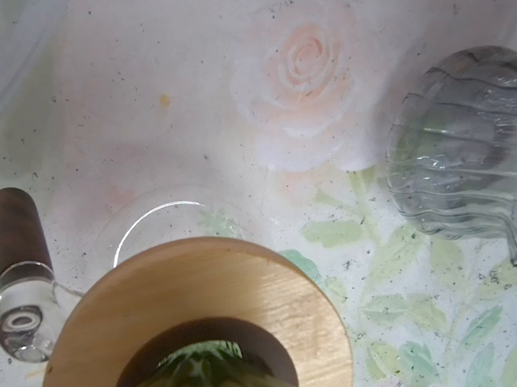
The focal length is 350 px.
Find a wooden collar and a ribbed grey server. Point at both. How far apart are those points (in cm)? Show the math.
Wooden collar: at (197, 299), depth: about 10.1 cm
Ribbed grey server: at (466, 144), depth: about 17.8 cm
Gap in the image plane: about 14.8 cm
Depth gap = 17.8 - 10.1 = 7.7 cm
Total distance = sqrt(gap in the image plane^2 + depth gap^2) = sqrt(14.8^2 + 7.7^2) = 16.7 cm
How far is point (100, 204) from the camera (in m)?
0.210
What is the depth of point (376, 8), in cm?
20.7
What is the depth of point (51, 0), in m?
0.181
